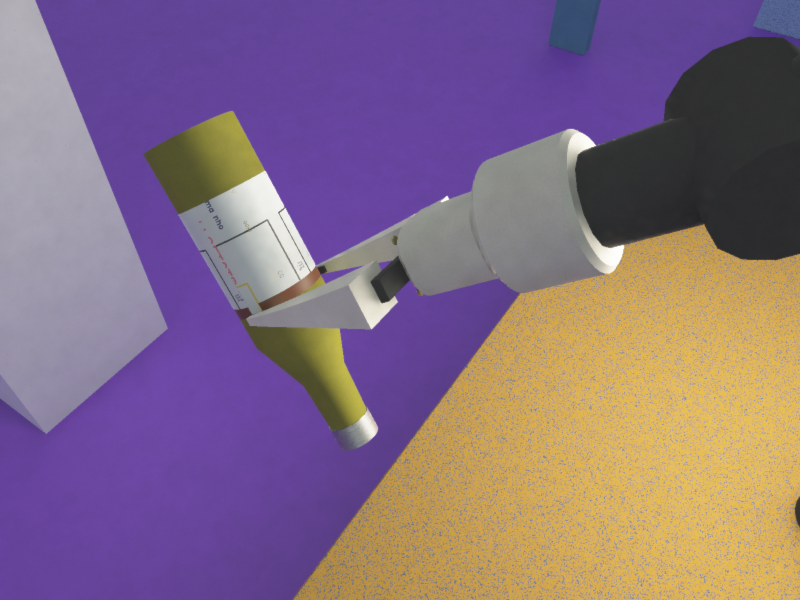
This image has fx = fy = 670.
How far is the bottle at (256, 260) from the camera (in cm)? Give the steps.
Real span ≈ 23.0 cm
Opposite edges: (186, 130), (357, 447)
Span in pixels = √((357 − 186)² + (447 − 130)²) = 360 px
Depth = focal length × real span / span in pixels = 670 × 23.0 / 360 = 42.8 cm
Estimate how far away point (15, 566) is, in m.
1.286
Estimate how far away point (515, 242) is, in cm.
30.4
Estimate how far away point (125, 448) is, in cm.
145.2
